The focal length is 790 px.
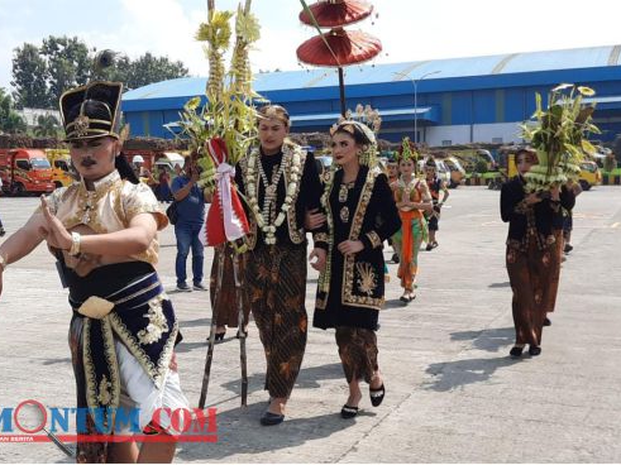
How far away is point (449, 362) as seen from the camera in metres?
6.63

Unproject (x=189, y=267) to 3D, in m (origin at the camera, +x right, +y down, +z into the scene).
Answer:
(-2.03, 0.58, 13.13)

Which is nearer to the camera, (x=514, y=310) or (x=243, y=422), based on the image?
(x=243, y=422)

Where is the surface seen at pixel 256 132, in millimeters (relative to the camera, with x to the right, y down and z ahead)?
(-400, -739, 5782)

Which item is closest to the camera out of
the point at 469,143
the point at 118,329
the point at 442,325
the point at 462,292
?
the point at 118,329

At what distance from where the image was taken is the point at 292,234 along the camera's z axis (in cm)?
528

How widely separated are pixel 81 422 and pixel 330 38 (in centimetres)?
455

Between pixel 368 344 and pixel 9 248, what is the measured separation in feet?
9.34

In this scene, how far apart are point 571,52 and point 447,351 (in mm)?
64373

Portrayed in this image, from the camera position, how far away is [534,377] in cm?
614

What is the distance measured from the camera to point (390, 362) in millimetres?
6650

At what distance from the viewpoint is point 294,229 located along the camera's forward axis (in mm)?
5288

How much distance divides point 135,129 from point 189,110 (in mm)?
70780

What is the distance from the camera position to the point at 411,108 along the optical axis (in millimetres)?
65500

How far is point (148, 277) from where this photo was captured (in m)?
3.36

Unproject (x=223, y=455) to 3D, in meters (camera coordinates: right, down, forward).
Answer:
(-0.50, 1.28, 4.51)

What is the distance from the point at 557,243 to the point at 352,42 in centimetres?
255

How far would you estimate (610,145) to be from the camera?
53618mm

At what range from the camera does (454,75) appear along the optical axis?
65839 mm

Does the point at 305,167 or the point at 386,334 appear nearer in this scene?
the point at 305,167

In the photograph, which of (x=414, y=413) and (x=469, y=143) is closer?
(x=414, y=413)

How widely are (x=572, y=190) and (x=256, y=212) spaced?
10.9 feet

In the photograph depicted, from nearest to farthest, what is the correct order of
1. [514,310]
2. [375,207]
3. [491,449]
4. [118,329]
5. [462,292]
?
[118,329], [491,449], [375,207], [514,310], [462,292]
